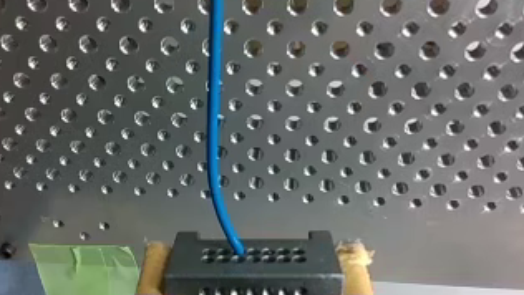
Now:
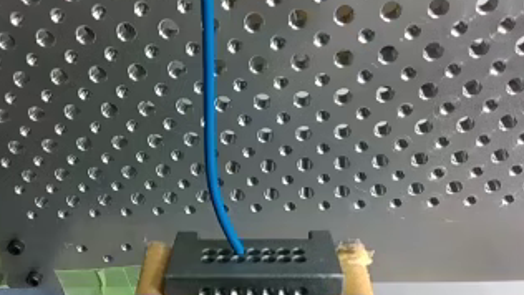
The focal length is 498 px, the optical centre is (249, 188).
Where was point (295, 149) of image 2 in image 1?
[284, 139]
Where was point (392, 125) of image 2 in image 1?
[382, 122]
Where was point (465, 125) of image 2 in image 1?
[454, 127]
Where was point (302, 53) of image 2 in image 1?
[298, 41]
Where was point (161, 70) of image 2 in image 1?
[154, 45]
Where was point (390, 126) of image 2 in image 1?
[380, 123]
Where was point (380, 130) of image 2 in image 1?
[370, 126]
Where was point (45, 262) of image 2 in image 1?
[20, 235]
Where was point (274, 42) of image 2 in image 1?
[271, 26]
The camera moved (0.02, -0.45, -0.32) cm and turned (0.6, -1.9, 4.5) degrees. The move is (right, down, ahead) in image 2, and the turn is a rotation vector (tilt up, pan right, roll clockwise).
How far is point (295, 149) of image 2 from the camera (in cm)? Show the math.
Match in image 1: (284, 139)
Lens distortion: small
Without the rotation = (284, 139) rotated by (-0.6, 1.9, -4.5) degrees = (297, 141)
Disparity in y = 141 - 149 = -8 px, too small to triangulate
Depth by eye ≈ 26.6 cm
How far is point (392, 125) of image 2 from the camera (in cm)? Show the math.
Match in image 1: (382, 122)
Lens distortion: small
Without the rotation = (382, 122) rotated by (-0.6, 1.9, -4.5) degrees = (394, 116)
Disparity in y = 116 - 125 = -9 px, too small to triangulate
Depth by eye ≈ 25.3 cm
